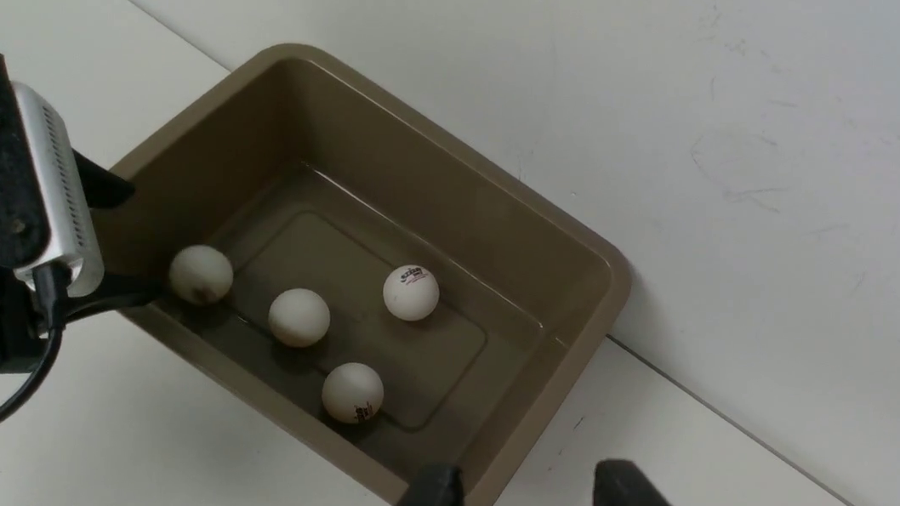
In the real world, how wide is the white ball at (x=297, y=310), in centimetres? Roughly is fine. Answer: 4cm
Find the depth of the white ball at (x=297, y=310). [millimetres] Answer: 504mm
